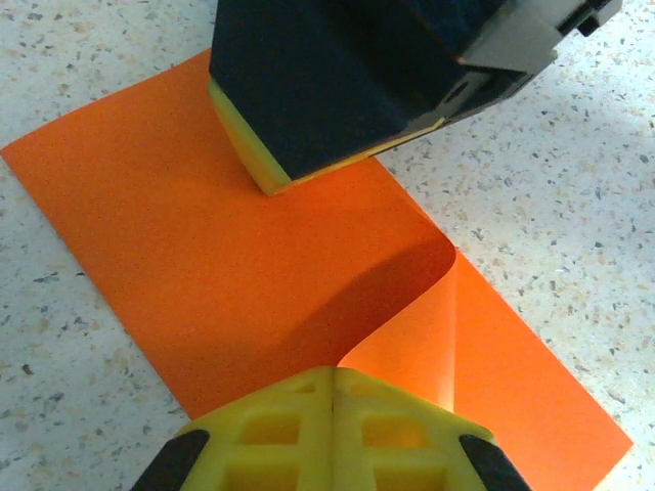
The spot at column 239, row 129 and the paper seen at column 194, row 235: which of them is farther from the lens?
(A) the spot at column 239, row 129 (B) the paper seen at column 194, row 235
B

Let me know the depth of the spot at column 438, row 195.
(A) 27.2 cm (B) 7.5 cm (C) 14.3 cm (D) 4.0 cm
C

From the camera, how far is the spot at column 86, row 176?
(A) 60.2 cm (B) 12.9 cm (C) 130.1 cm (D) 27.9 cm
B

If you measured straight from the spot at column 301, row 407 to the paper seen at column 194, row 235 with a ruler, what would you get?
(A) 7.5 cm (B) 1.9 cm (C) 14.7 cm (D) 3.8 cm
A

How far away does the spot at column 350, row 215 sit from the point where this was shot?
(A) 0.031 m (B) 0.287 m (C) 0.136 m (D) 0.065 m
C

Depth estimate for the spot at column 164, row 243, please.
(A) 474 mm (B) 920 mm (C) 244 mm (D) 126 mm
D

